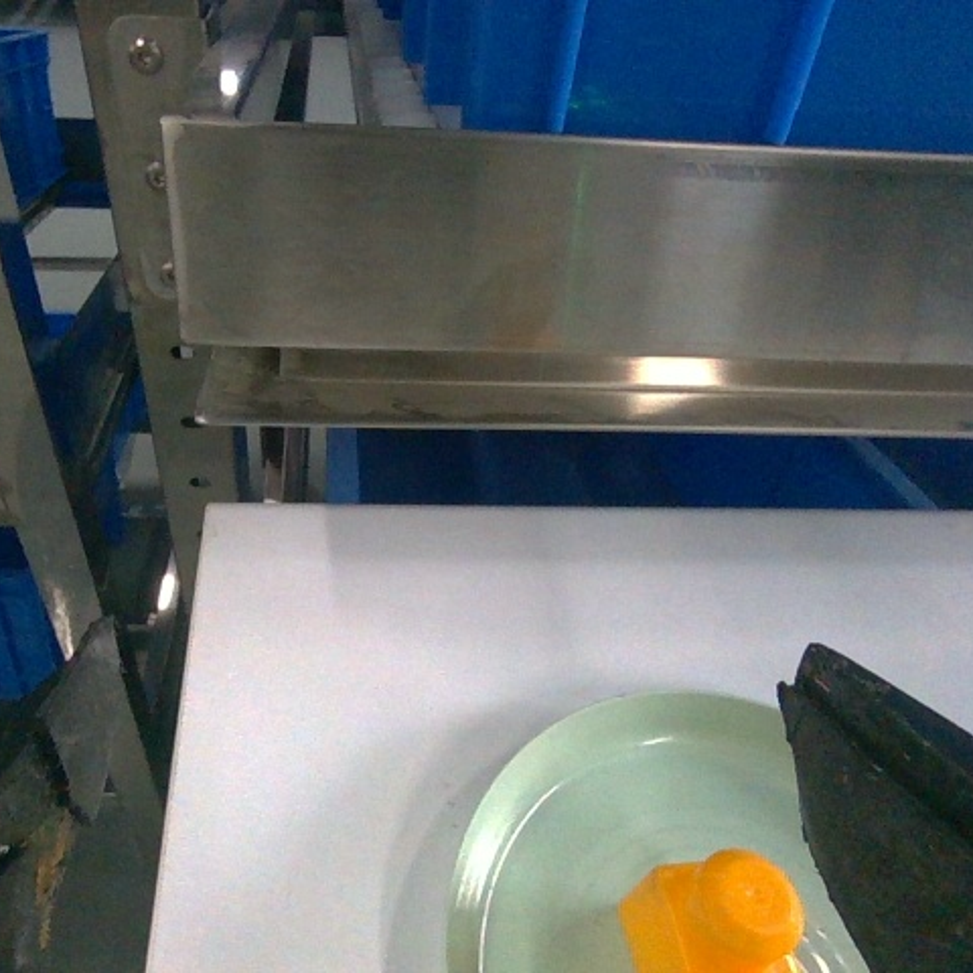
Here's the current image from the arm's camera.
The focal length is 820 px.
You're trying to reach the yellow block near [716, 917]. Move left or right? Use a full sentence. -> Relative to my fingers, the yellow block near [716, 917] is on my right.
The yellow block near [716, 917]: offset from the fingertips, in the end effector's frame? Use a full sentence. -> In the end effector's own frame, reaching the yellow block near [716, 917] takes a move of 0.076 metres to the right, 0.119 metres down and 0.044 metres forward.
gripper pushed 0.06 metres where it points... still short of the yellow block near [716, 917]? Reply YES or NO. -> NO.
